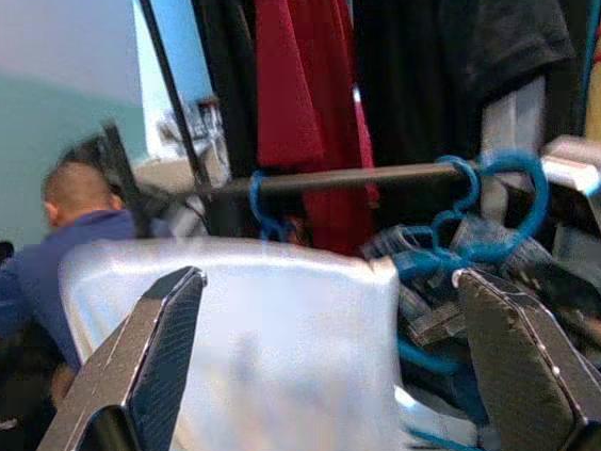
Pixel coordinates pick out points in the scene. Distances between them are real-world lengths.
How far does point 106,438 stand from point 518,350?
7.3cm

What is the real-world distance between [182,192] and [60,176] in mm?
482

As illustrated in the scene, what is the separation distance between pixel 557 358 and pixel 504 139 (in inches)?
19.74

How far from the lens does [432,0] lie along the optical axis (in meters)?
0.508

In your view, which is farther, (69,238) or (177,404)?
(69,238)

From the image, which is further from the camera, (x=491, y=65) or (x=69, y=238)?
(x=69, y=238)

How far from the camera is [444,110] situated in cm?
53.6

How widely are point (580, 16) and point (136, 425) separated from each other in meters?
0.586

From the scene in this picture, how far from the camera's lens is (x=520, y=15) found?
1.514ft

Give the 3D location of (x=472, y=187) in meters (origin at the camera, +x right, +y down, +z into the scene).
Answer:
(0.185, -0.041, 0.466)

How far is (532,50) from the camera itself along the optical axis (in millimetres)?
467

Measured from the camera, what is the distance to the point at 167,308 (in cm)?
8.6

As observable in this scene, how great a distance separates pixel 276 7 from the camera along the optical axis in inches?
21.14

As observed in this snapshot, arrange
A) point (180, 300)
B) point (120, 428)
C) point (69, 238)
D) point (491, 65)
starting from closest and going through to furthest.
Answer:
point (120, 428)
point (180, 300)
point (491, 65)
point (69, 238)

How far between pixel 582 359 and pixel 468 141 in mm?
506

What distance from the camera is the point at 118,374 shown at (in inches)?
2.80

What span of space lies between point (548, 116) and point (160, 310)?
0.542 m

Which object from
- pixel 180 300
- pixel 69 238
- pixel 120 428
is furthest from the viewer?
pixel 69 238

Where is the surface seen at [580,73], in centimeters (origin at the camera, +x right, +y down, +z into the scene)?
(31.6, -17.2, 48.9)

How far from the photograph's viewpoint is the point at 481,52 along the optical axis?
475 mm

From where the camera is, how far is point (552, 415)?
0.232 ft

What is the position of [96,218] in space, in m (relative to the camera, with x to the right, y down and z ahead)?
(-0.399, -0.015, 0.844)
